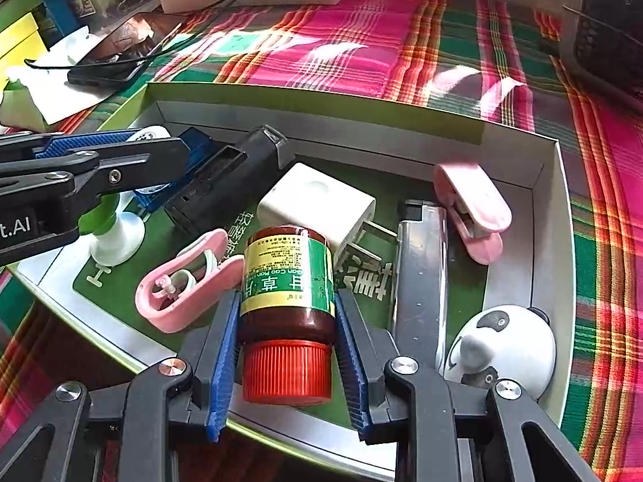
- After mirroring the image left-to-right, would the ribbed red-capped brown bottle at (287, 327) sit to the left or right of the pink stapler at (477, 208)?
= right
- If I want a cropped picture showing the pink stapler without the red cap at (284, 371), should I cut from the left or right side?
= left
- Scanning this photo from bottom to top, which of the red cap at (284, 371) or the pink stapler do you reach last?
= the pink stapler
